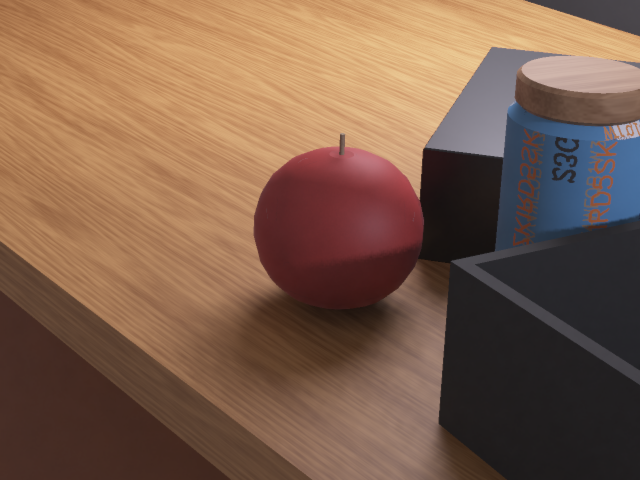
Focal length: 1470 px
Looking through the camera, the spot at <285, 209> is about 26.8in away.
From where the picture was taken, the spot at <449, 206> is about 29.8in away.
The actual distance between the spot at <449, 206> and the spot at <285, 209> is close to 4.5in.
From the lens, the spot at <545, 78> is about 25.6in away.
